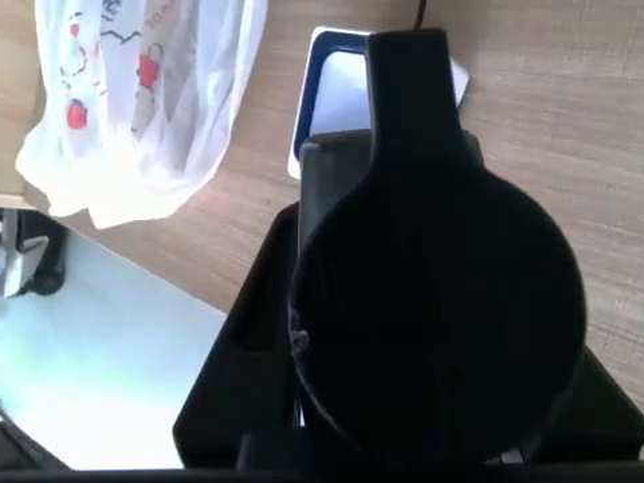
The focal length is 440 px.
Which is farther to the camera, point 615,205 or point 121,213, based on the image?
point 121,213

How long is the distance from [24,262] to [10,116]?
1.508 metres

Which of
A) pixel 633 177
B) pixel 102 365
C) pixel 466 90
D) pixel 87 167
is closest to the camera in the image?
pixel 633 177

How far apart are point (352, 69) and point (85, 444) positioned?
2100 millimetres

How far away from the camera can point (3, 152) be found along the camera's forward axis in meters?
0.669

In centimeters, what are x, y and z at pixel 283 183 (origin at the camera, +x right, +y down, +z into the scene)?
(-3.4, -5.2, 39.3)

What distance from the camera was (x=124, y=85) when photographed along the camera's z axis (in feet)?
1.500

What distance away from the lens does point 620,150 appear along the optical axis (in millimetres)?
251

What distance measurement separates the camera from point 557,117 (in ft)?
0.888

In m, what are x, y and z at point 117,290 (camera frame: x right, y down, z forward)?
(-0.829, 0.199, 1.795)

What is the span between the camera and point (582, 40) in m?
0.265

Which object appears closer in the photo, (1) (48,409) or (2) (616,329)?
(2) (616,329)

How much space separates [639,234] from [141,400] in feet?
5.804

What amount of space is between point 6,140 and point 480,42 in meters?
0.691

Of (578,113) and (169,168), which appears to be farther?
(169,168)

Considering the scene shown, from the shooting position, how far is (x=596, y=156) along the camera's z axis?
0.258m

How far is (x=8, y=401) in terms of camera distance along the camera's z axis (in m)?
2.266

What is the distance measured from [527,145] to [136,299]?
1702 millimetres

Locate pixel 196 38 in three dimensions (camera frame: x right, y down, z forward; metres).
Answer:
(-0.129, -0.210, 0.454)

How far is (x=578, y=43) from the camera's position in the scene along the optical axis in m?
0.266

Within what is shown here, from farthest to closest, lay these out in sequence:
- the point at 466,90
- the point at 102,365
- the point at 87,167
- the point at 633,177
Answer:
the point at 102,365, the point at 87,167, the point at 466,90, the point at 633,177

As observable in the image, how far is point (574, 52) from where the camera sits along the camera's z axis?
26.7 cm

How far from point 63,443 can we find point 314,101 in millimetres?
2223
